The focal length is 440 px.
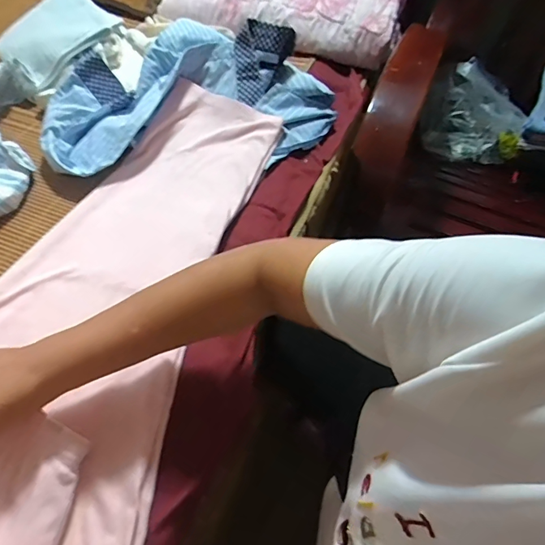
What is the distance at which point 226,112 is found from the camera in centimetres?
69.6

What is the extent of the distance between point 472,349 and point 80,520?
37.1 centimetres

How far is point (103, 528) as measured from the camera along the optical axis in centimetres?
39.6

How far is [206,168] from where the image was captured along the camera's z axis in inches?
25.92

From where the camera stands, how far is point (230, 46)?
70.9 cm

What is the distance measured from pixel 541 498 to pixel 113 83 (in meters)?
0.747

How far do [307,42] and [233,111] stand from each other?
250mm

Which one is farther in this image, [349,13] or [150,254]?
[349,13]

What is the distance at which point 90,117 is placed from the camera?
67.2 cm

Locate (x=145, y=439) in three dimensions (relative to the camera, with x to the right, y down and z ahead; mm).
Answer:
(-125, 165, 435)

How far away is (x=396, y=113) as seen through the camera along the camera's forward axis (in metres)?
0.630

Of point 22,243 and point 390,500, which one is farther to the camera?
point 22,243

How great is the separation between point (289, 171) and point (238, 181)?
0.092 m

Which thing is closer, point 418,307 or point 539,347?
point 539,347

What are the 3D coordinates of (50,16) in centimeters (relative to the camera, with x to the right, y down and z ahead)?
(-38.9, -44.8, 77.4)

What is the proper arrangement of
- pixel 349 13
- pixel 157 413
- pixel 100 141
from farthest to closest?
1. pixel 349 13
2. pixel 100 141
3. pixel 157 413

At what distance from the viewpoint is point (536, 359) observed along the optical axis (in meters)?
0.211

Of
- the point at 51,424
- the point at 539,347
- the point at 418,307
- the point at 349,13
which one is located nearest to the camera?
the point at 539,347

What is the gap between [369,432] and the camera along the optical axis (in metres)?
0.358

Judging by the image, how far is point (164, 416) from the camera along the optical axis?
1.480 ft

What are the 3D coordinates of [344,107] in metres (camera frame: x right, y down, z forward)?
(0.126, -0.290, 0.772)

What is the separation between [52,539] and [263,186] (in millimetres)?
481

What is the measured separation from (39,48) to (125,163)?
0.284 meters
